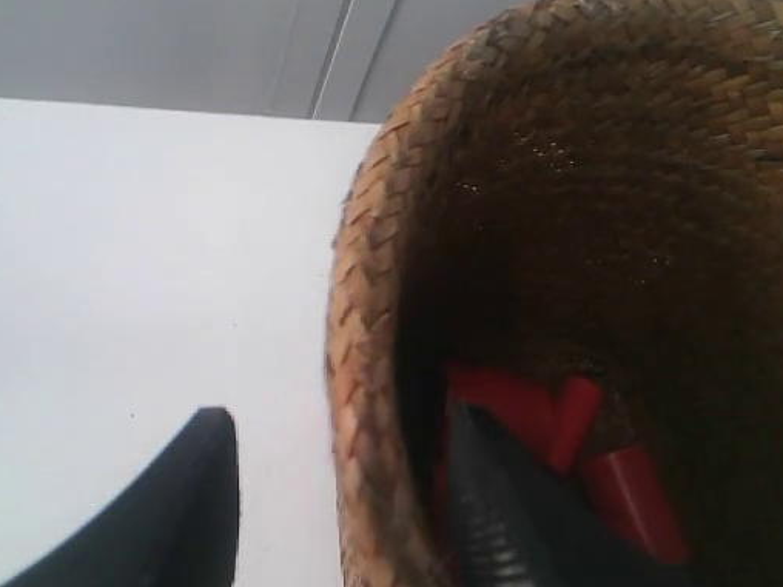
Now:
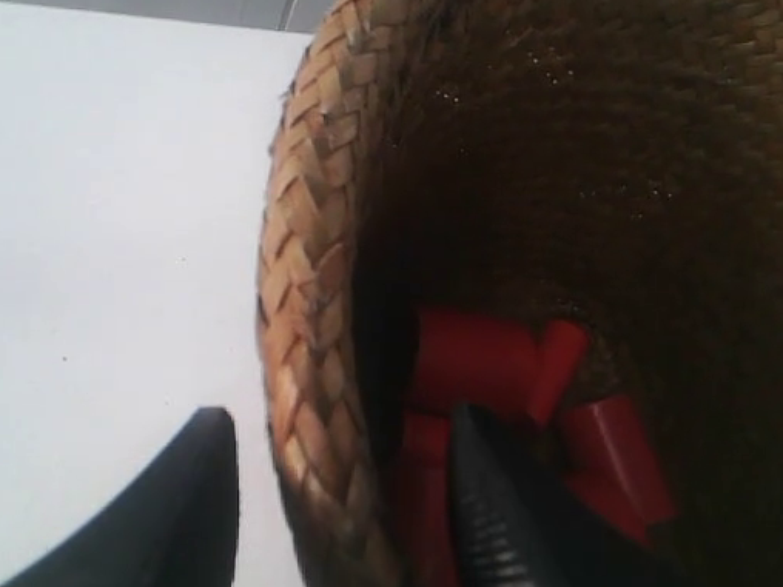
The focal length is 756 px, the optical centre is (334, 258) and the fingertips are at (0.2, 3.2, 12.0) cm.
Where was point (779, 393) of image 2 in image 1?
[778, 443]
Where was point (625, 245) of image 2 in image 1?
[631, 307]
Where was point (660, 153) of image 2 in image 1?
[656, 226]
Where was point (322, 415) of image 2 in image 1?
[374, 440]
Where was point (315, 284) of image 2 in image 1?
[369, 343]
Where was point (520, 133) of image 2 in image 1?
[532, 212]
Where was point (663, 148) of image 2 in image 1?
[658, 222]
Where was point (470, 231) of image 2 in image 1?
[495, 298]
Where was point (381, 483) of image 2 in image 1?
[416, 490]
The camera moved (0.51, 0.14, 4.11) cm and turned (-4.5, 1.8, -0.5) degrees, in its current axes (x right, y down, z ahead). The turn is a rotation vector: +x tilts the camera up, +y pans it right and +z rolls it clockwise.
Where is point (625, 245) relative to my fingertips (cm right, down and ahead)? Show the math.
In image 1: (631, 307)
Lens distortion: small
Without the rotation = (631, 307) rotated by (4.5, -1.8, 0.5) degrees = (603, 250)
Shift in x = 603 - 625 = -22 px
Pixels from centre = 603 - 334 = 269 px
Depth = (focal length × move right - pixels from centre × move ahead) / shift = (756 × 0.51 - 269 × 4.11) / (-22) = (385.56 - 1105.59) / (-22) = -720.03 / (-22) = 32.7 cm
Right of the camera = (x - centre x) × depth / focal length = (625 - 334) × 32.7 / 756 = 12.6 cm
Down from the camera = (y - centre y) × depth / focal length = (245 - 258) × 32.7 / 756 = -0.6 cm
Offset = (right, down, depth) - fingertips = (12.6, -0.6, 32.7) - (0.2, 3.2, 12.0) = (12.4, -3.8, 20.7) cm
Between the fingers? no
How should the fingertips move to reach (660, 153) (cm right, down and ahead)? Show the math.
In image 1: (656, 226)
Lens distortion: small
Without the rotation = (656, 226) rotated by (4.5, -1.8, 0.5) degrees = (631, 170)
Shift in x = 631 - 660 = -29 px
Pixels from centre = 631 - 334 = 297 px
Depth = (focal length × move right - pixels from centre × move ahead) / shift = (756 × 0.51 - 297 × 4.11) / (-29) = (385.56 - 1220.67) / (-29) = -835.11 / (-29) = 28.8 cm
Right of the camera = (x - centre x) × depth / focal length = (660 - 334) × 28.8 / 756 = 12.4 cm
Down from the camera = (y - centre y) × depth / focal length = (153 - 258) × 28.8 / 756 = -4.0 cm
Offset = (right, down, depth) - fingertips = (12.4, -4.0, 28.8) - (0.2, 3.2, 12.0) = (12.2, -7.2, 16.8) cm
Between the fingers? no
